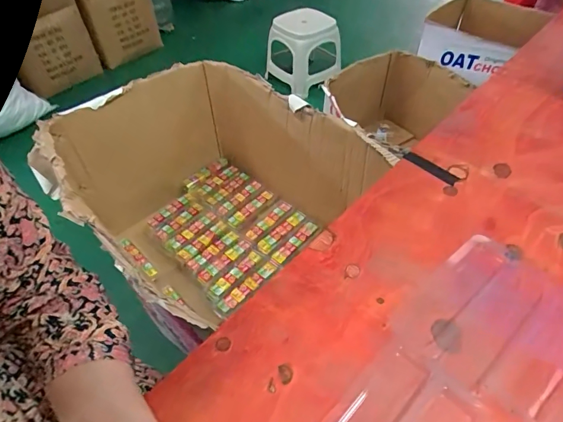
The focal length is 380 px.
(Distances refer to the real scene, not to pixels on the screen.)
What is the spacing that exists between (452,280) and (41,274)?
0.354 m

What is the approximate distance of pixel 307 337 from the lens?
0.318 m

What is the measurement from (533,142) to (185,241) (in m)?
0.630

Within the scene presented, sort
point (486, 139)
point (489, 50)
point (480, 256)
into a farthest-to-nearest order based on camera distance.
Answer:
point (489, 50), point (486, 139), point (480, 256)

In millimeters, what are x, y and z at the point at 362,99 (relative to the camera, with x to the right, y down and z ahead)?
(311, -428, 1469)

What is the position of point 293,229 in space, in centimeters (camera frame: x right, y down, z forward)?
(2.7, 3.9, 82.6)

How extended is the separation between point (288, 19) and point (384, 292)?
1.624 metres

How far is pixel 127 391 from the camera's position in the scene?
265mm

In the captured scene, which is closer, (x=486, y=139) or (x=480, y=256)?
(x=480, y=256)

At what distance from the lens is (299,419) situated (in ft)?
0.912

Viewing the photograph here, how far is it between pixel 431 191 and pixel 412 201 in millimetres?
29

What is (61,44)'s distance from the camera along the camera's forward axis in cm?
169.5

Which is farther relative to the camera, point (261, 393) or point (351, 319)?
point (351, 319)

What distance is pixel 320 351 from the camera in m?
0.309

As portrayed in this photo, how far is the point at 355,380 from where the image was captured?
29.3cm

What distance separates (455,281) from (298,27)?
161.8cm

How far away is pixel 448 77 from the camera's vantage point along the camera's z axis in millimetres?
1435

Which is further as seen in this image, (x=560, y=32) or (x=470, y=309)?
(x=560, y=32)

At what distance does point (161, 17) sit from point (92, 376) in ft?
7.536

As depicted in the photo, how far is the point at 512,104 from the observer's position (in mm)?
543

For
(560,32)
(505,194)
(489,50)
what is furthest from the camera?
(489,50)

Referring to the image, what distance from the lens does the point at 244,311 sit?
33.7 cm

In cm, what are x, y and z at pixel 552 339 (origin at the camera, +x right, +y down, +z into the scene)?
(22.1, 10.5, 31.3)
